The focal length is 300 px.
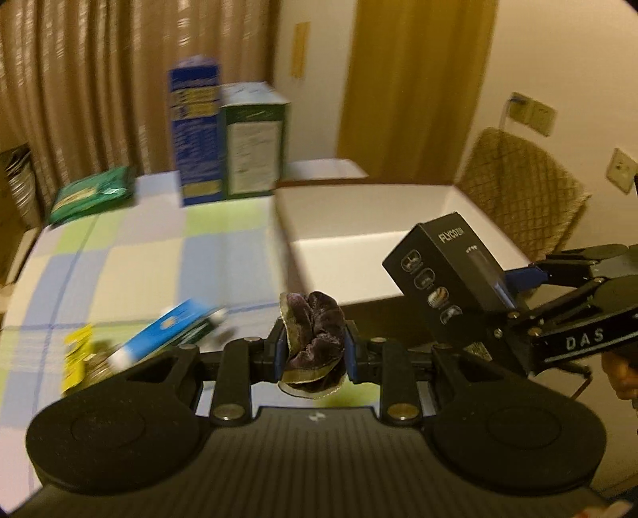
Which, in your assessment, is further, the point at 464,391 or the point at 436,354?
the point at 436,354

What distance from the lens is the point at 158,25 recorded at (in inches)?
36.26

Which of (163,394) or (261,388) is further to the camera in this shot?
(261,388)

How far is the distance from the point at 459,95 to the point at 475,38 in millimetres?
217

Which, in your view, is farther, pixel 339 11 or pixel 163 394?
pixel 339 11

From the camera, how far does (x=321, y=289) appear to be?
0.425 metres

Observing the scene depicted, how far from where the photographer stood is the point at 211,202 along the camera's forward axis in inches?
22.49

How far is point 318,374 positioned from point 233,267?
343 millimetres

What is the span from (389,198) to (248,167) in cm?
27.3

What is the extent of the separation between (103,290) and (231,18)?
131.0cm

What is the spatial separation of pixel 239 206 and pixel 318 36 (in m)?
0.643

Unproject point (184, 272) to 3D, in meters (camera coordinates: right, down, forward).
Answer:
(-0.200, 0.027, 0.421)

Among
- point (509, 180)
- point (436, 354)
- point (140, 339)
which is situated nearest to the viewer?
point (436, 354)

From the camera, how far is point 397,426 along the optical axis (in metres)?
0.056

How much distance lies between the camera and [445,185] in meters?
0.506

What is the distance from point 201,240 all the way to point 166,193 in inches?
7.97

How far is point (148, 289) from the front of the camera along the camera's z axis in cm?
38.7

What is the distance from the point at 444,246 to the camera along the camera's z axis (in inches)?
7.97

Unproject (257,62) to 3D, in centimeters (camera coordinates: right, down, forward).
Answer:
(-27.9, -91.3, 117.8)

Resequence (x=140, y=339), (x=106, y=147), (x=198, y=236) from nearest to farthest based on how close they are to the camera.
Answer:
(x=140, y=339), (x=198, y=236), (x=106, y=147)

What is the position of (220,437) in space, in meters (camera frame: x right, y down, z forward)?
(-0.020, 0.038, 0.051)

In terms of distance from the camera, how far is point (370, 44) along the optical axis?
60.1cm

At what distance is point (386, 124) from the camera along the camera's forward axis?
2.529ft
